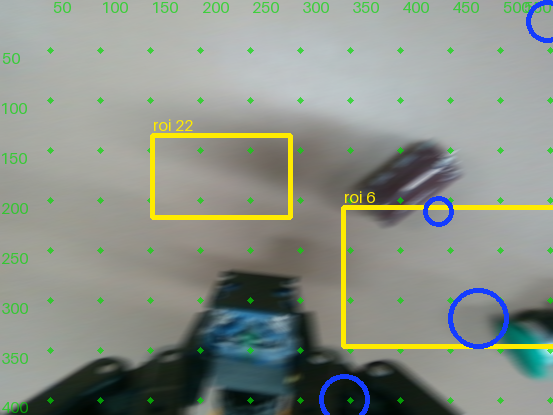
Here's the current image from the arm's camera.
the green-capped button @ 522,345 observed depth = 21.8 cm
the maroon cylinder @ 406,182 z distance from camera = 19.5 cm
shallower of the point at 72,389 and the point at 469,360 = the point at 72,389
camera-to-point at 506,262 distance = 22.7 cm
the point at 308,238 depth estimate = 23.4 cm
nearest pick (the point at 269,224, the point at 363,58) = the point at 363,58
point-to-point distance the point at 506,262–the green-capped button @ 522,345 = 5.4 cm
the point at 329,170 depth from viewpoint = 22.0 cm
